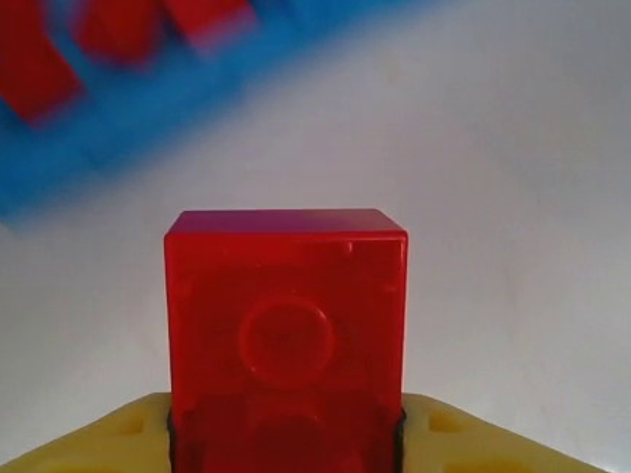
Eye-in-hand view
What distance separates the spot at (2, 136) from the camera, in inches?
9.2 in.
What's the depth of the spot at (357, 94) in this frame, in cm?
28.3 cm.
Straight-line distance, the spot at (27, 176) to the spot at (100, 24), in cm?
8.8 cm.
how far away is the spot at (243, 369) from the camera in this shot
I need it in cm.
7.7 cm.
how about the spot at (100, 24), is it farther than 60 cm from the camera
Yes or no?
No.
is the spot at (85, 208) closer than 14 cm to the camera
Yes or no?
No.
